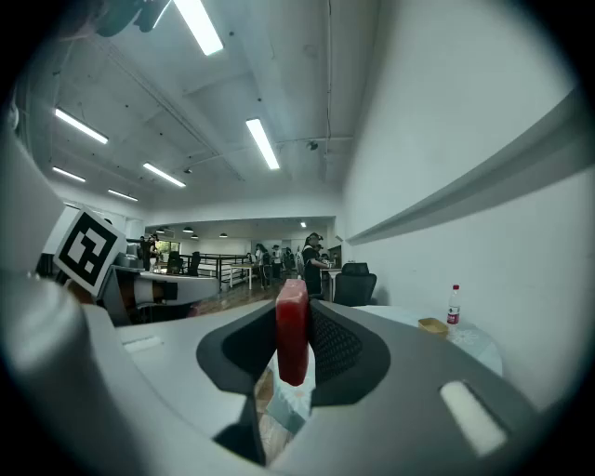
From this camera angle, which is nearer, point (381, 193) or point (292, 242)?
point (381, 193)

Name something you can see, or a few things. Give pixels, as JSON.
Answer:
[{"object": "meat", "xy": [290, 330]}]

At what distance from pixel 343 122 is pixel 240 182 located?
3367 mm

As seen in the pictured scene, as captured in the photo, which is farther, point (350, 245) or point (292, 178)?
point (292, 178)

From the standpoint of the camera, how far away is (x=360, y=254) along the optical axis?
257.7 centimetres

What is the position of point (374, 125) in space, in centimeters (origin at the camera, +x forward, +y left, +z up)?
(124.3, -86.5, 123.6)

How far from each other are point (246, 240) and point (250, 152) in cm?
306.8

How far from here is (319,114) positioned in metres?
1.754

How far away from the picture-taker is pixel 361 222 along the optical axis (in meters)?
2.062

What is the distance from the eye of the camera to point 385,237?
157.3 cm

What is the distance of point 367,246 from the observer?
7.195 ft

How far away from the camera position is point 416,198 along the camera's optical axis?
0.778 meters

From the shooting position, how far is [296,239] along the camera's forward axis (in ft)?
16.388

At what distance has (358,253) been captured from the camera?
8.886 ft

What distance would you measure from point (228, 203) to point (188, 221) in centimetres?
171.2

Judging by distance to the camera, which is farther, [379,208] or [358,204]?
[358,204]

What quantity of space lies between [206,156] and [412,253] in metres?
4.372

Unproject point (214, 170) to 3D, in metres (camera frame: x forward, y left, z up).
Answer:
(3.506, 2.419, 1.854)
